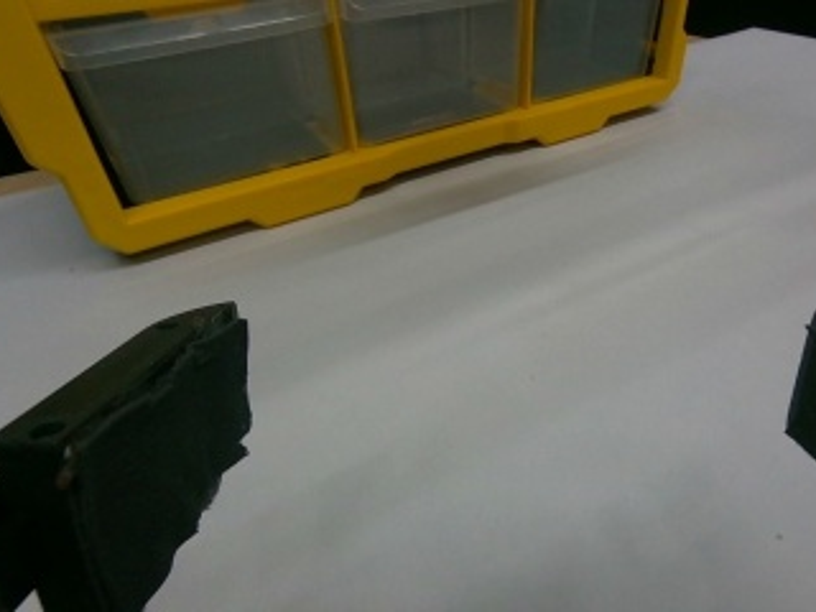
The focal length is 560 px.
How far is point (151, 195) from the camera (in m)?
0.270
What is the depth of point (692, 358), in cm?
21.2
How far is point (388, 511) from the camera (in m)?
0.165
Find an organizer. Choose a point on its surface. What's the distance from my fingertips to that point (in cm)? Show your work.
Where the fingertips would meet: pixel (513, 343), depth ≈ 11.4 cm
Organizer: pixel (212, 113), depth ≈ 26.6 cm
Ahead = object depth - fingertip depth = 26.6 - 11.4 = 15.2 cm
Right of the fingertips ≈ -13.2 cm
Down from the fingertips ≈ -10.1 cm
Total distance = √(ahead² + right² + down²) = √(15.2² + (-13.2)² + (-10.1)²) = 22.5 cm
